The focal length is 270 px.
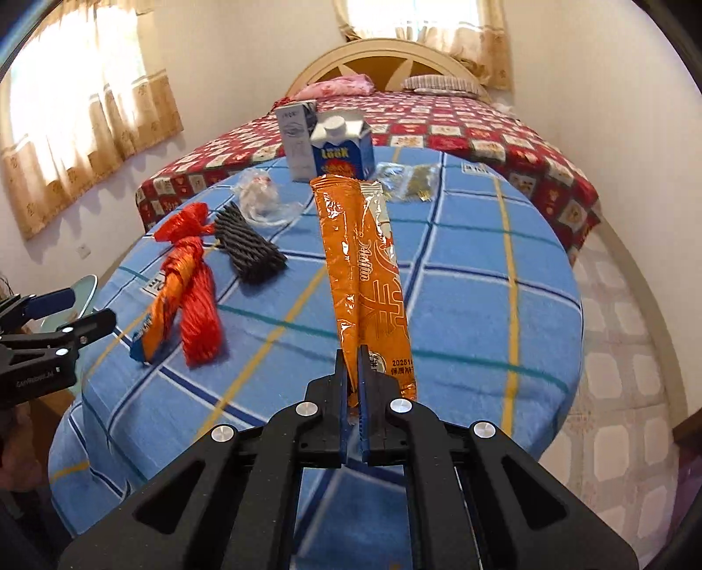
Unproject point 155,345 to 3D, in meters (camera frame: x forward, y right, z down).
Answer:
(0.168, -0.149, 0.045)

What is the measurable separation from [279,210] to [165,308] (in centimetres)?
16.6

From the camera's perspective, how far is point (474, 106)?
3.630ft

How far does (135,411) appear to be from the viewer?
13.6 cm

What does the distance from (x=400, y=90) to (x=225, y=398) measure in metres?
2.547

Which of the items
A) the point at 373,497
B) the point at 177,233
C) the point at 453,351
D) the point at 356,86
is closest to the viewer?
the point at 373,497

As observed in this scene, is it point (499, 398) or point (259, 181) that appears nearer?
point (499, 398)

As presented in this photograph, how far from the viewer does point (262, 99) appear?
2.246 metres

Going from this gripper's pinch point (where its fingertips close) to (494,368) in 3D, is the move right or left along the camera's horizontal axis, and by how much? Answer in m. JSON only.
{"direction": "right", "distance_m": 0.085}

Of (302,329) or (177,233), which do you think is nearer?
(302,329)

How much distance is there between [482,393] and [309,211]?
273 millimetres

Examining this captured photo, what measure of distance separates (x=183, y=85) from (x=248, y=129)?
136.7 centimetres

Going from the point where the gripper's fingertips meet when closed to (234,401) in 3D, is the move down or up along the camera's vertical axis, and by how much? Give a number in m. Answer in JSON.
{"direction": "down", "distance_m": 0.034}

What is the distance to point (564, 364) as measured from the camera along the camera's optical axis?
127 mm

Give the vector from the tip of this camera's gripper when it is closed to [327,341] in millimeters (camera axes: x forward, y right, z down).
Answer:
(47, -14, -1)

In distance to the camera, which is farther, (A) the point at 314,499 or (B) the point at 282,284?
(B) the point at 282,284

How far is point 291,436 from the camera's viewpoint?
0.208 feet

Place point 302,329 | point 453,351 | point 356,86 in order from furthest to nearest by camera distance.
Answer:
point 356,86 > point 302,329 > point 453,351

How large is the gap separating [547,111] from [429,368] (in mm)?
2730

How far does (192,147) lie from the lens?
1.895 metres

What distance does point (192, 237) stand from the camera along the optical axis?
0.764 ft

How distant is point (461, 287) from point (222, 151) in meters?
0.933

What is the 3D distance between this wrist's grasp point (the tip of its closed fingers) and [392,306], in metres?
0.035

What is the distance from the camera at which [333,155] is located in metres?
0.341

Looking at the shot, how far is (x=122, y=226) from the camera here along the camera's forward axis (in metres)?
1.429

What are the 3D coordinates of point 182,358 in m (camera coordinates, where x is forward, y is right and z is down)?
(0.176, -0.126, 0.054)

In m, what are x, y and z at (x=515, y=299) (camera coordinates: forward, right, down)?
(0.171, 0.123, 0.008)
